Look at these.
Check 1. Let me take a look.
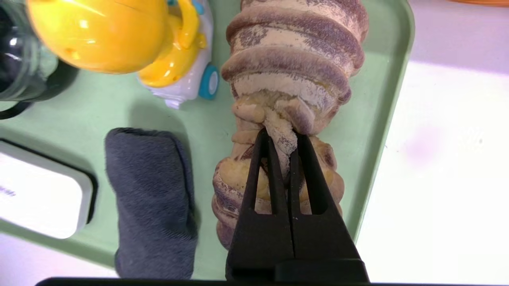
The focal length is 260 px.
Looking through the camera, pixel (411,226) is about 20 centimetres away.
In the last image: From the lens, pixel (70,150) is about 25 centimetres away.
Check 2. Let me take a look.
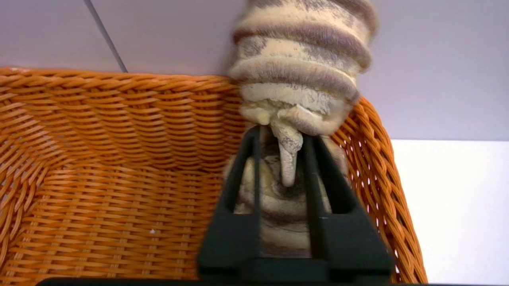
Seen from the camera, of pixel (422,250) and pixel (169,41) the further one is pixel (422,250).
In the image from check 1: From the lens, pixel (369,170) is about 20 centimetres away.
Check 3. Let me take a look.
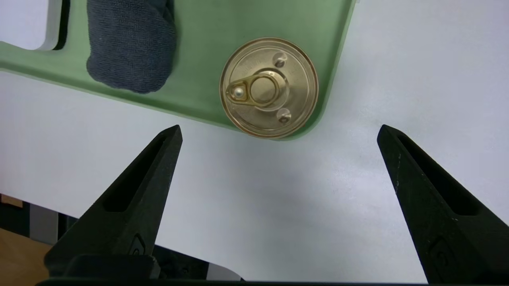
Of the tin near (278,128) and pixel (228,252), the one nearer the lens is the tin near (278,128).
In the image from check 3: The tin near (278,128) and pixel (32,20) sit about 22 centimetres from each other.
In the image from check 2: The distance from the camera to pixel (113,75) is 18 centimetres.
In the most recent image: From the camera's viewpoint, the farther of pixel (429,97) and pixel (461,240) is pixel (429,97).
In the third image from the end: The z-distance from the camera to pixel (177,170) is 20 centimetres.
